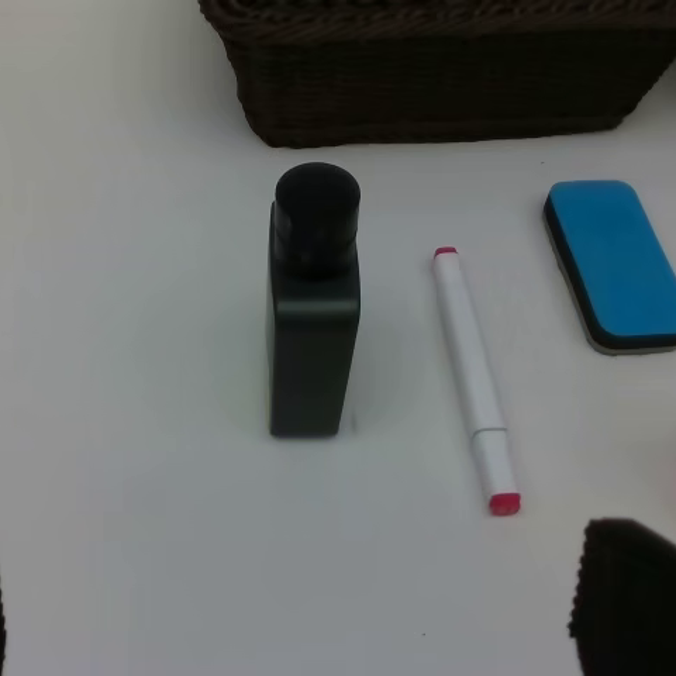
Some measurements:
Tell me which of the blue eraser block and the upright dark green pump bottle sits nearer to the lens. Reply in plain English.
The upright dark green pump bottle sits closer.
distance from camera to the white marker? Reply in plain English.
The depth is 0.422 m.
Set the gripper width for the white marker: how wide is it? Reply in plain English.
Best guess: 0.017 m.
